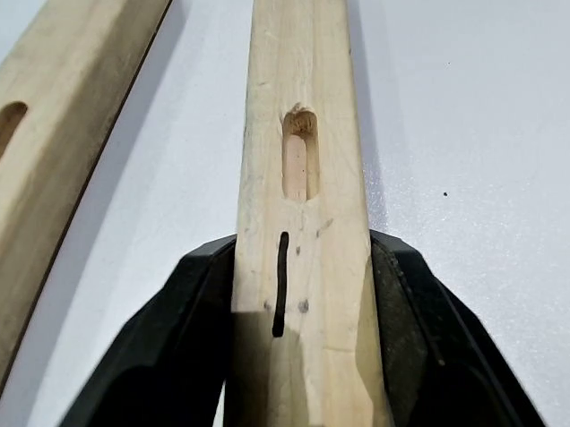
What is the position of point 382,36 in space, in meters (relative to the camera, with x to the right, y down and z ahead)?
(0.053, -0.096, 0.151)

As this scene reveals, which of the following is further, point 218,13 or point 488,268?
point 218,13

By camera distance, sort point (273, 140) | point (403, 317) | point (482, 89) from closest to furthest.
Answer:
point (403, 317) < point (273, 140) < point (482, 89)

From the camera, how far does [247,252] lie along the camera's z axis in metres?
0.081

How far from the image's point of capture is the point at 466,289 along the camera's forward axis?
0.099m

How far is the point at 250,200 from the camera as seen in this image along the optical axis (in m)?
0.089

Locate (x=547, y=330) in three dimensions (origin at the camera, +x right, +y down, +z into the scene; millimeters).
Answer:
(94, 42, 91)

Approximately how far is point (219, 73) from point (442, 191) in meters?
0.131

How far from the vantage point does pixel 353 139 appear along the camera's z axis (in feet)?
0.309

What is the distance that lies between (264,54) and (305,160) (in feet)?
0.164

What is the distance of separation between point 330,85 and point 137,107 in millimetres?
108

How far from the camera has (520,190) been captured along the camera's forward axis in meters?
0.112

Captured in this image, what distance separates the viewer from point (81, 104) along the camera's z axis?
0.130 meters

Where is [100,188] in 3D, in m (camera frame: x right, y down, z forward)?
(-0.089, -0.012, 0.136)

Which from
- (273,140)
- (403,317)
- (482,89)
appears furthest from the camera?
(482,89)

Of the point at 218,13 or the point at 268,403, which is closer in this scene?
the point at 268,403

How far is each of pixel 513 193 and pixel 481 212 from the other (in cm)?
1.7

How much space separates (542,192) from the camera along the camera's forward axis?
111 mm

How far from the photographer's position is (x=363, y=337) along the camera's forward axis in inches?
2.71

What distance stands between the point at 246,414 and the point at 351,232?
5.5 centimetres

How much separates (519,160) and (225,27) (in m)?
0.172

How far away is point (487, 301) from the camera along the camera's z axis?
97 mm

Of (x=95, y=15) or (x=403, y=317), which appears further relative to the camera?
(x=95, y=15)
